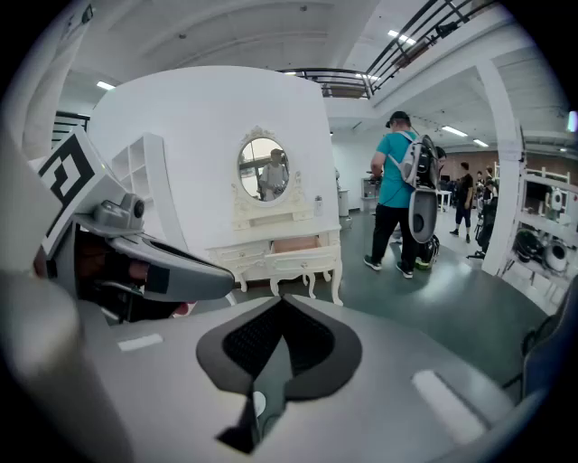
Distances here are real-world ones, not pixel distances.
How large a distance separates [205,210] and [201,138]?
0.695 m

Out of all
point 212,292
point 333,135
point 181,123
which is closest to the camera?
point 212,292

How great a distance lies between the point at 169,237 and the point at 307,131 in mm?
1657

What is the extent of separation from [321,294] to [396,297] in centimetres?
73.5

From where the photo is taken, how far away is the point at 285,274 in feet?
2.387

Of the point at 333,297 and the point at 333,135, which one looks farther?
the point at 333,135

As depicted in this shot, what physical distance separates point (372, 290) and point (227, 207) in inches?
65.24

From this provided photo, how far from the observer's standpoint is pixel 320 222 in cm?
102.3

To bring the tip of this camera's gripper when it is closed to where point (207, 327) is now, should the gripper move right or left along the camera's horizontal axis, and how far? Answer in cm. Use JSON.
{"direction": "left", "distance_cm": 3.0}

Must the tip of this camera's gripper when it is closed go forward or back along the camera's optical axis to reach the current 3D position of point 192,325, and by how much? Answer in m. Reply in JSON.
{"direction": "back", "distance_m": 0.058}

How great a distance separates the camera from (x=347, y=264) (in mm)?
1685

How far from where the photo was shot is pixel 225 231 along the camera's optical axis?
1190 mm

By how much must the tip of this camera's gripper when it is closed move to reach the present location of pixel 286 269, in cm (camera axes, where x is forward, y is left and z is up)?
(60.8, 0.1, -15.4)

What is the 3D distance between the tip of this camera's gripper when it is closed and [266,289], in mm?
1537

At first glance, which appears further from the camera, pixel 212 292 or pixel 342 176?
pixel 342 176

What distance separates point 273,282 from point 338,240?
0.607 meters

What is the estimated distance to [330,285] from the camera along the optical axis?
1.372 metres

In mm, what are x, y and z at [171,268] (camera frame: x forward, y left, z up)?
(75, 80, -26)

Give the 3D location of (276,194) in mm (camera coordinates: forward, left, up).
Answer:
(1206, 104, 325)

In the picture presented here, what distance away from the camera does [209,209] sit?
4.019ft

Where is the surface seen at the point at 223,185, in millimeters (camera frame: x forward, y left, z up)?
(1158, 600, 416)

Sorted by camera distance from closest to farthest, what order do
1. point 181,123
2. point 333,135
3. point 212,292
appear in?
point 212,292, point 181,123, point 333,135

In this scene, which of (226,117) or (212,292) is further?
(226,117)

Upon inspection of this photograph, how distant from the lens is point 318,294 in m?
1.280

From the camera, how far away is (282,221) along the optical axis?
3.953ft

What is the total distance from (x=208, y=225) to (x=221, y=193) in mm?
366

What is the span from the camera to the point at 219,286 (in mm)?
111
